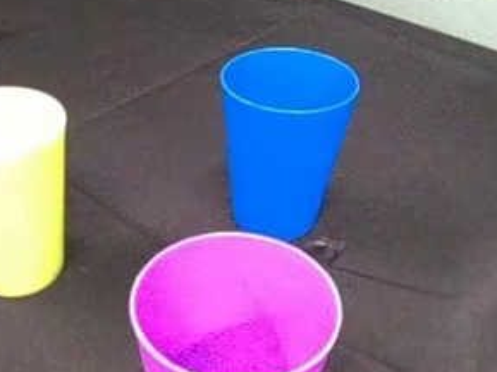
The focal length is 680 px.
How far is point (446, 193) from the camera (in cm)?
37.9
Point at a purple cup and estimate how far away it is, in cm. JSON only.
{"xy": [234, 312], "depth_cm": 24.7}
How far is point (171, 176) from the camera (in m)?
0.396
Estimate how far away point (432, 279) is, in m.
0.327
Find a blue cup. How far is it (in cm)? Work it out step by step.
Location: (296, 148)
Edges: (226, 124), (338, 157)
Size in pixels = sqrt((338 - 226)**2 + (157 - 124)**2) = 117 px
Actual size ~ 5.6 cm
Depth = focal length * actual size / size in pixels = 680 * 5.6 / 117 = 32.5 cm
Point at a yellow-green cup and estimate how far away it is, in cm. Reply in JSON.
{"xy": [18, 235], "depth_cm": 29.3}
